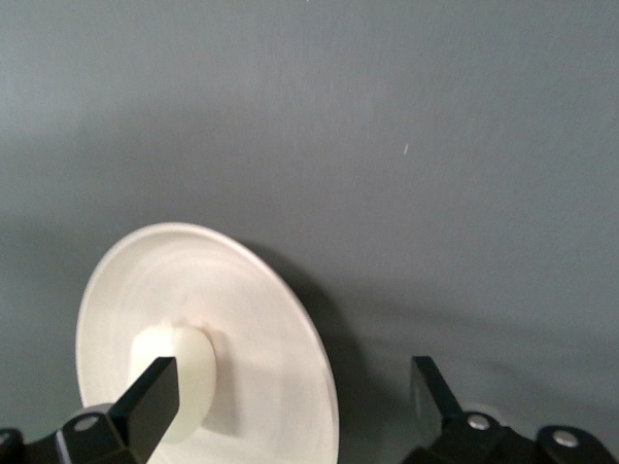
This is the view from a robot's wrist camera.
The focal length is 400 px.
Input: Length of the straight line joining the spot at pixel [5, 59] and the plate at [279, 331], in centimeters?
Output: 32.4cm
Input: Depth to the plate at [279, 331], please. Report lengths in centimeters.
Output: 22.2cm
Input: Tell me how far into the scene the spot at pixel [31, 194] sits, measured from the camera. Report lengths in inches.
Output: 12.9in
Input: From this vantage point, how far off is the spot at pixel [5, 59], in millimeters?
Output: 327mm
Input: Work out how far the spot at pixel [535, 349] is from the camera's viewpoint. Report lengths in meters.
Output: 0.178m
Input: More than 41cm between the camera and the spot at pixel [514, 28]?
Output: No
